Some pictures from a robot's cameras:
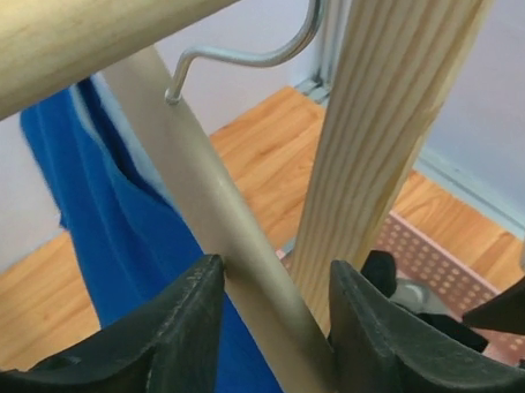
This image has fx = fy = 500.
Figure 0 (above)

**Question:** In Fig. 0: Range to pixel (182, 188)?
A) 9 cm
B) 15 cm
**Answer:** B

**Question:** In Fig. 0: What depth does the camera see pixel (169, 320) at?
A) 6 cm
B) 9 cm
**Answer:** B

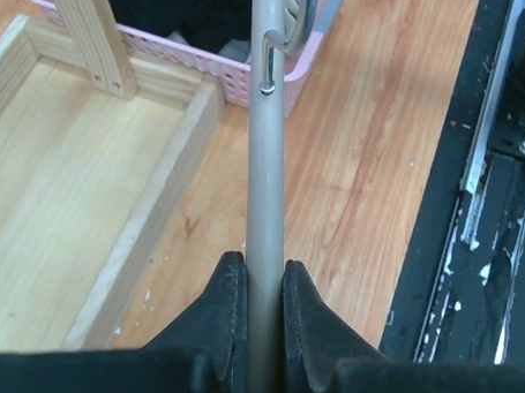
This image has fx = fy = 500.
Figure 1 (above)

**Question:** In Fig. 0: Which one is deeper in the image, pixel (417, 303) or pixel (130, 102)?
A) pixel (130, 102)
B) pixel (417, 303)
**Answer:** B

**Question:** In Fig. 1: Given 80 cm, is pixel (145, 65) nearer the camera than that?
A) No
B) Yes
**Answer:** B

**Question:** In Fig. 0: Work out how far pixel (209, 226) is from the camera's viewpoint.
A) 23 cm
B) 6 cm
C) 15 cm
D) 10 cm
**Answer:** C

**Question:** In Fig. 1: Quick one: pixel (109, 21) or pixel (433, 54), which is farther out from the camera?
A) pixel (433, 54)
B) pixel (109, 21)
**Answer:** A

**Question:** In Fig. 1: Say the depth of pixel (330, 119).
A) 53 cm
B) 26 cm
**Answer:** A

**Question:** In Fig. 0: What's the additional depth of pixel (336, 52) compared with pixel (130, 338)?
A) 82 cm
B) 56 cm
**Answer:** A

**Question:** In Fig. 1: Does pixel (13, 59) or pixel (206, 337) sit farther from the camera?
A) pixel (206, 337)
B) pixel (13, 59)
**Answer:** B

